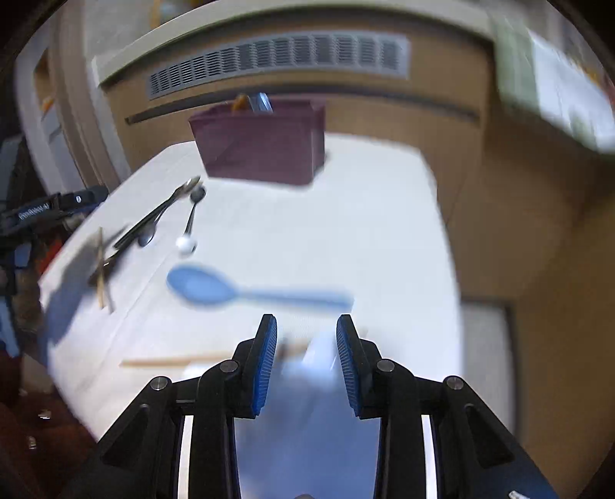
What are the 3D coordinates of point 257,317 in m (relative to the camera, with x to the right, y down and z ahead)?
(-0.036, 0.043, 0.171)

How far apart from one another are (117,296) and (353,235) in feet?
0.820

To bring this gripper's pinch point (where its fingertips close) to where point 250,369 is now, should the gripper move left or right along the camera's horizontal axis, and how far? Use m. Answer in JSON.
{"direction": "left", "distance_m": 0.021}

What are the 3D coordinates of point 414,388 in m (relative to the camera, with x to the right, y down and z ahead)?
(0.037, 0.044, 0.067)

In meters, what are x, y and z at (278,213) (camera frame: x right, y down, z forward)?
(-0.030, -0.050, 0.253)

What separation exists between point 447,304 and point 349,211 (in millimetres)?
140

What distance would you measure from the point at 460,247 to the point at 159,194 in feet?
2.095

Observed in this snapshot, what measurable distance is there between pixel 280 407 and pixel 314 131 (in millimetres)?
263

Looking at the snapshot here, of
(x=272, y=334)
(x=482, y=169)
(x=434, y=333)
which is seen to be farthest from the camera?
(x=482, y=169)

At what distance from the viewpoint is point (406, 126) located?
347mm

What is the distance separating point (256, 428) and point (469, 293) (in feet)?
2.297

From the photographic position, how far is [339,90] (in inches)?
13.31

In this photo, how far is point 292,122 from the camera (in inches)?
8.52

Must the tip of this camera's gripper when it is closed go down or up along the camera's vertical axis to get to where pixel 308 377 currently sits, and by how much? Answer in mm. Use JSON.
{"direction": "down", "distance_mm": 39}

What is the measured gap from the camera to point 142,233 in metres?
0.250

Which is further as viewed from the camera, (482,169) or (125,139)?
(125,139)

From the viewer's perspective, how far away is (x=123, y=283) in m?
0.197

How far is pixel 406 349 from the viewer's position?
0.147 meters

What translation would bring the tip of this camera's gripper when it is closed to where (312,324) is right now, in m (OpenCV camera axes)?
(0.003, 0.009, 0.036)

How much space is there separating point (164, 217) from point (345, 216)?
230mm

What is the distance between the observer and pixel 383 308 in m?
0.170

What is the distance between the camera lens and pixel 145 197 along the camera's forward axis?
1.039 ft

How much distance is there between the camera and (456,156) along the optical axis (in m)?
0.350

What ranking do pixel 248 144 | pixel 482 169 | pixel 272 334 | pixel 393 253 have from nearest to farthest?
pixel 272 334
pixel 393 253
pixel 248 144
pixel 482 169

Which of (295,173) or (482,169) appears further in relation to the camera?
(482,169)

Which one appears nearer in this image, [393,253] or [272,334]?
[272,334]

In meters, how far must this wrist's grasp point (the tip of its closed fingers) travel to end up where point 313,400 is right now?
0.051
